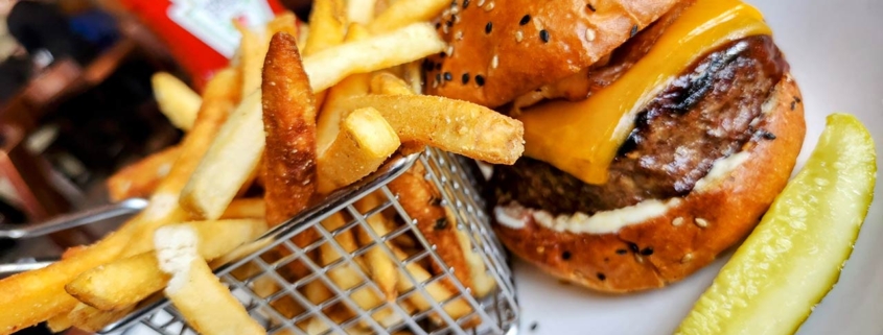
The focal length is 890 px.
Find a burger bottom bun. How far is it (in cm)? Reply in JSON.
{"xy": [680, 223], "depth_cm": 29.7}
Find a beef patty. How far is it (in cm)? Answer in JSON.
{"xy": [665, 137], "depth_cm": 29.0}
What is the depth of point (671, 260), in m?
0.30
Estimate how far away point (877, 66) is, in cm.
32.5
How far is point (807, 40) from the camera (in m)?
0.35
